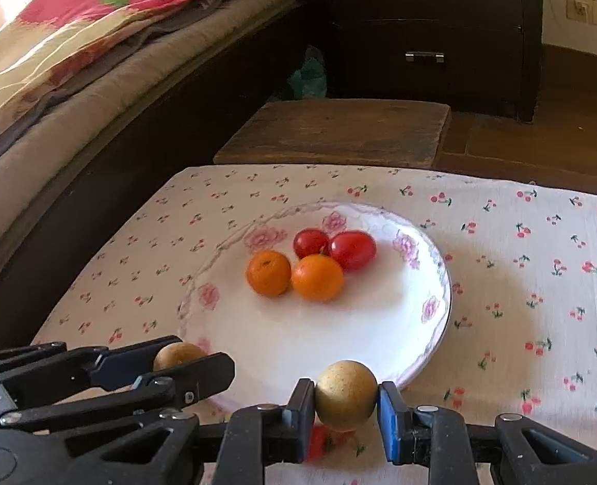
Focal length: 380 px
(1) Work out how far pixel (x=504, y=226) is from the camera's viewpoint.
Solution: In this image, the depth of pixel (x=504, y=226) is roughly 291 millimetres.
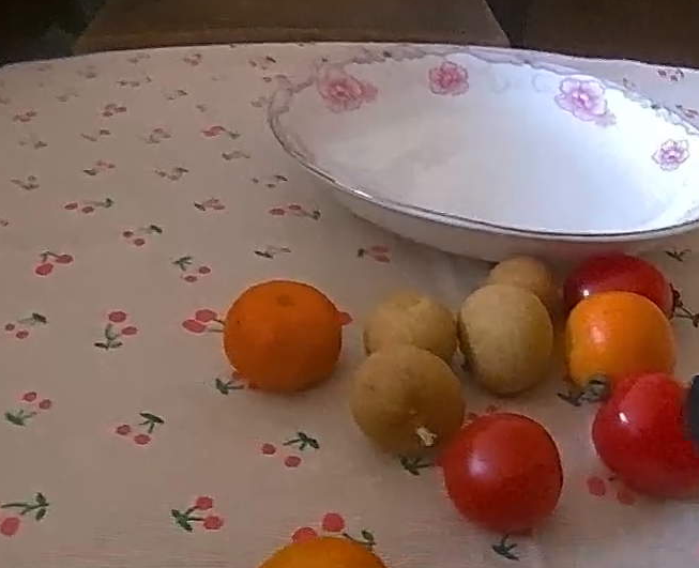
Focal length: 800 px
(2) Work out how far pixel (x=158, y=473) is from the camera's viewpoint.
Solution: In this image, the depth of pixel (x=158, y=473) is roughly 197 millimetres.
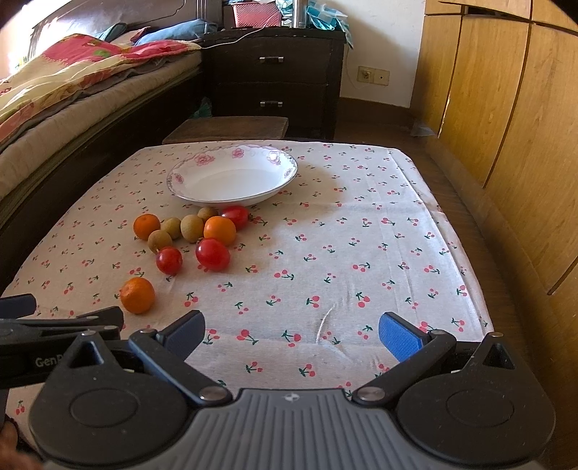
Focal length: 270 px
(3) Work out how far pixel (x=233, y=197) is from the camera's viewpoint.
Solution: In this image, the depth of pixel (x=233, y=197) is roughly 353 millimetres.
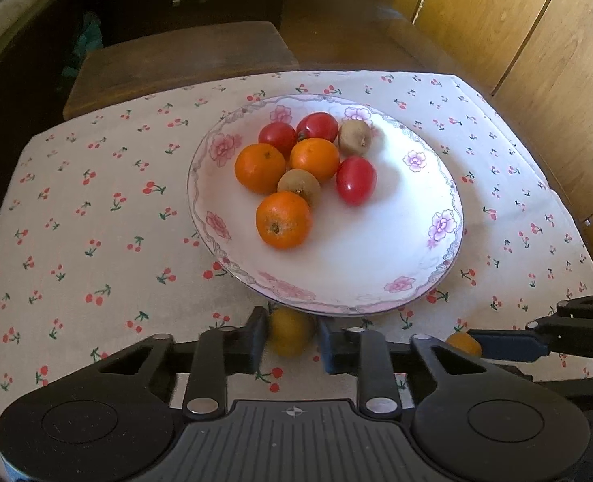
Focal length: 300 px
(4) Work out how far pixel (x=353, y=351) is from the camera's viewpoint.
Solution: In this image, the depth of pixel (x=353, y=351) is roughly 101 millimetres.
